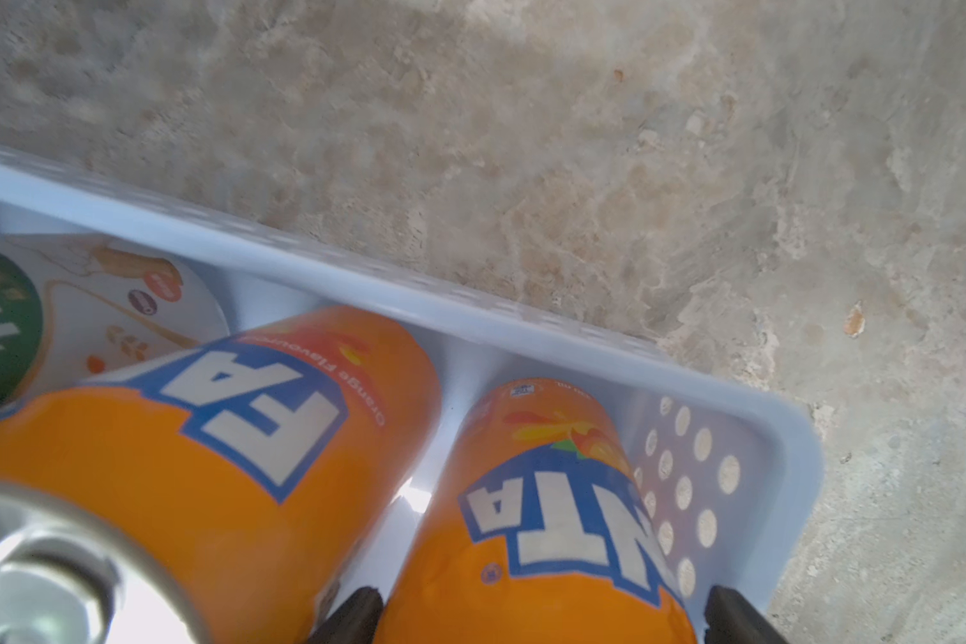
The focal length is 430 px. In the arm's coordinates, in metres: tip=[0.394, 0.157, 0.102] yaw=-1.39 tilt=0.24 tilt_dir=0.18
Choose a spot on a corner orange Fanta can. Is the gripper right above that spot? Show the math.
Corner orange Fanta can: at (534, 487)
Where the gripper would land: (547, 440)
Error right in the picture ≈ -0.003 m
Error up in the picture ≈ 0.026 m (measured in the arm's xy plane; from this camera angle, the point appears below the landing spot)
Picture right, in the arm's axes = (cos(yaw), sin(yaw)) = (cos(-1.39), sin(-1.39)) = (0.180, -0.984)
Picture up, in the arm's axes = (-sin(yaw), cos(yaw)) = (0.984, 0.180)
Move = error right × picture right + error up × picture up = -0.003 × (0.180, -0.984) + 0.026 × (0.984, 0.180) = (0.025, 0.008) m
Goal = tip + move = (0.394, 0.157) + (0.025, 0.008) = (0.419, 0.165) m
Length of the move = √(0.025² + 0.008²) = 0.026 m
Lined up (within 0.02 m)? 0.026 ≥ 0.02, so no
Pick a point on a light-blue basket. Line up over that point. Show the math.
Light-blue basket: at (792, 459)
Where the gripper would land: (547, 440)
Error right in the picture ≈ 0.051 m
Error up in the picture ≈ 0.032 m (measured in the arm's xy plane; from this camera angle, the point appears below the landing spot)
Picture right, in the arm's axes = (cos(yaw), sin(yaw)) = (cos(-1.39), sin(-1.39)) = (0.180, -0.984)
Picture up, in the arm's axes = (-sin(yaw), cos(yaw)) = (0.984, 0.180)
Move = error right × picture right + error up × picture up = 0.051 × (0.180, -0.984) + 0.032 × (0.984, 0.180) = (0.041, -0.044) m
Goal = tip + move = (0.394, 0.157) + (0.041, -0.044) = (0.435, 0.113) m
Length of the move = √(0.041² + (-0.044)²) = 0.060 m
Lined up to begin with (within 0.02 m)? 0.060 ≥ 0.02, so no
